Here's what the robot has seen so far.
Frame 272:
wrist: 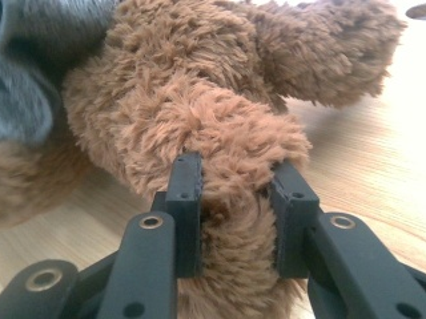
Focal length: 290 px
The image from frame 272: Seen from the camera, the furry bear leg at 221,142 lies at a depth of 10 cm.
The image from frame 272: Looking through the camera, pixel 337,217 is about 7 cm away.
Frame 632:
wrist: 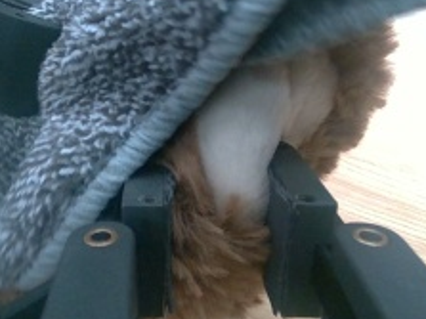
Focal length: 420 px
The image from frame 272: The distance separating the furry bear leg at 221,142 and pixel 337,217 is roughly 4 cm.
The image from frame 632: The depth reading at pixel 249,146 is 8 cm.
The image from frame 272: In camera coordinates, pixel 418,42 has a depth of 28 cm.
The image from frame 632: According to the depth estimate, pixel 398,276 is 6 cm from the camera.
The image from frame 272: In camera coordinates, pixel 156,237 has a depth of 6 cm.
